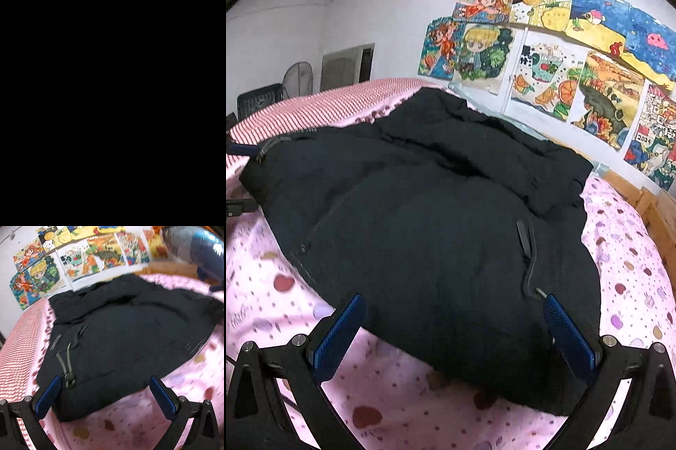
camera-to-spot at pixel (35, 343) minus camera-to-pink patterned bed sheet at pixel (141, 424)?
by 7.2 inches
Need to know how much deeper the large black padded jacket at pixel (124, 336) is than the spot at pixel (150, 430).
That's about 2.8 inches.
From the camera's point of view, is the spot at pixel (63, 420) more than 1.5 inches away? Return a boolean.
True
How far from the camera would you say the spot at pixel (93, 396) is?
Close to 4.1 inches.
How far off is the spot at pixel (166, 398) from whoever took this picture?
Roughly 2.6 inches from the viewpoint.
